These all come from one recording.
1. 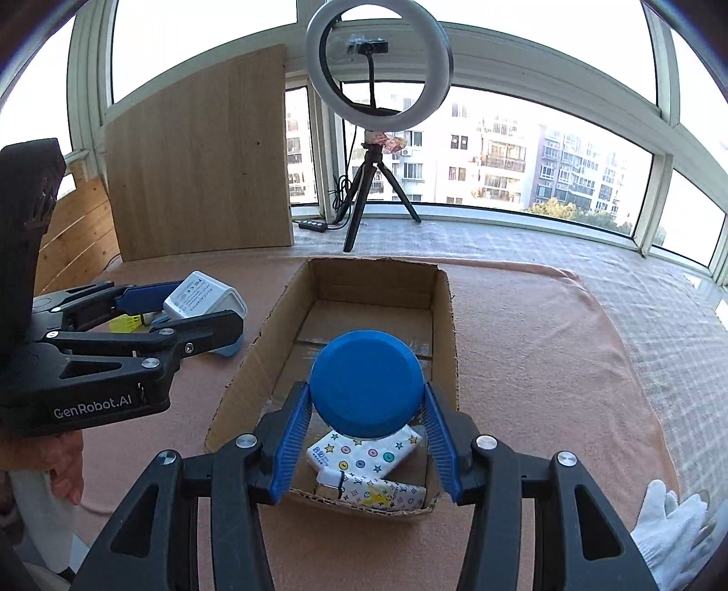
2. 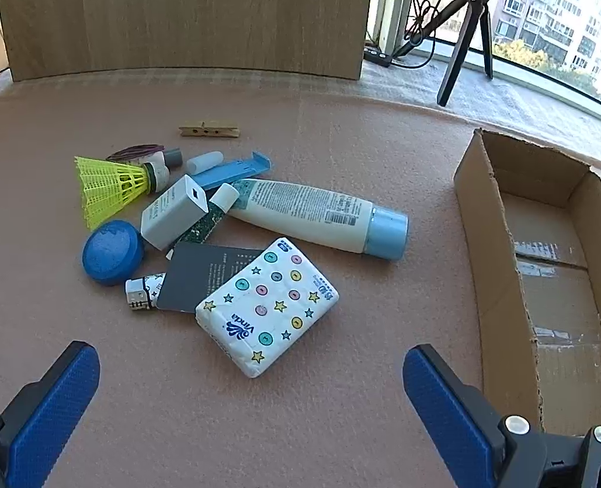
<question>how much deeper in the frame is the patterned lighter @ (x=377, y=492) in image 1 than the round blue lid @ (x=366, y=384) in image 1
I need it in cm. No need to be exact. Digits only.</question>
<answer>5</answer>
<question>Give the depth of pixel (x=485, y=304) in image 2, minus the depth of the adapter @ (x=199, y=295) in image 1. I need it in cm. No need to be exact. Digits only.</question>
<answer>10</answer>
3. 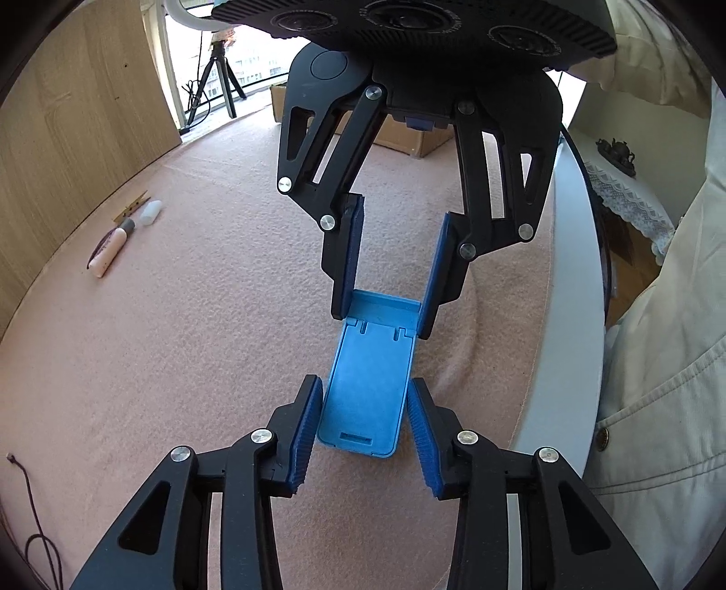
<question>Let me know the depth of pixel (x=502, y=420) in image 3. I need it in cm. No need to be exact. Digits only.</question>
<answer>13</answer>
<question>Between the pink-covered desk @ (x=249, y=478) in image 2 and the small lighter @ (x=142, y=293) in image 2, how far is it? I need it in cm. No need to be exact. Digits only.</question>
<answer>13</answer>
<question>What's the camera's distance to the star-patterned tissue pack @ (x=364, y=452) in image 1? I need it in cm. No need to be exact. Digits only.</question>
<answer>19</answer>
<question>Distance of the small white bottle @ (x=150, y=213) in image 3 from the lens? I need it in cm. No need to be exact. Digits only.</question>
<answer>22</answer>
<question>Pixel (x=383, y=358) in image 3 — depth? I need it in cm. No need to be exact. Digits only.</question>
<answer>12</answer>
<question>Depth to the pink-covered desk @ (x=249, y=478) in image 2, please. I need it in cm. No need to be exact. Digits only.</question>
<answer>16</answer>
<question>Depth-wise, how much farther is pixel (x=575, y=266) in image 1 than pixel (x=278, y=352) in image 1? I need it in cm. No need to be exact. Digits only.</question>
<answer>16</answer>
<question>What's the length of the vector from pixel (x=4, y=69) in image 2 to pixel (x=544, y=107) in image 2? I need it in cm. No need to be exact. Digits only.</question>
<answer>91</answer>
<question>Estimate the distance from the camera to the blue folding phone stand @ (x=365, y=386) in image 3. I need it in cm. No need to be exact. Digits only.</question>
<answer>12</answer>
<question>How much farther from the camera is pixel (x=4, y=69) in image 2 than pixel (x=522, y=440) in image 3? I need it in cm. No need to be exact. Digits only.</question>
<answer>27</answer>
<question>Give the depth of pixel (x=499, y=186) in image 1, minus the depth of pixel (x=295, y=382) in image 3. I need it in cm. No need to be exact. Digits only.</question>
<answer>41</answer>
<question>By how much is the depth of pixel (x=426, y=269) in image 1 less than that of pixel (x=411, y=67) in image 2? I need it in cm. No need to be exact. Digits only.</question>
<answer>12</answer>
